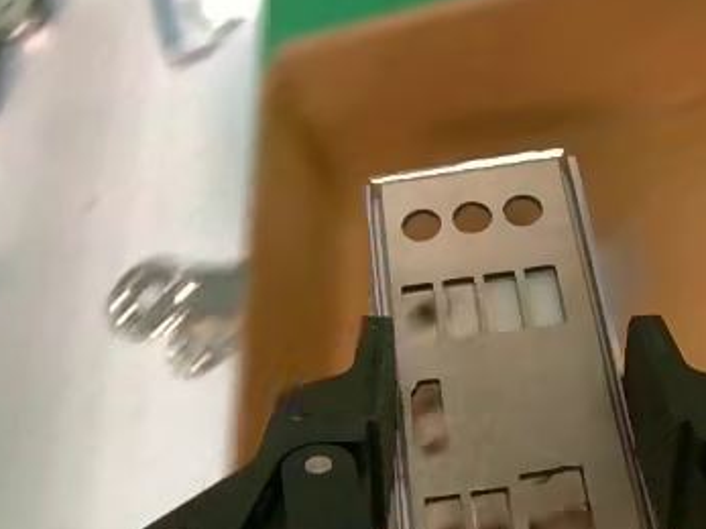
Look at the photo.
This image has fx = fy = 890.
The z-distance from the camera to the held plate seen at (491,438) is 6 inches.
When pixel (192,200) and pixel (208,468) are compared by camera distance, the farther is pixel (192,200).
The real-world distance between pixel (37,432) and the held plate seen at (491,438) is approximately 13 inches.
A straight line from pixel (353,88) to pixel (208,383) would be 8 inches long.
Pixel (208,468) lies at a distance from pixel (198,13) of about 11 inches.
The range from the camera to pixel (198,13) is 21 inches.
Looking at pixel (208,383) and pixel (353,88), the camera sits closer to pixel (353,88).
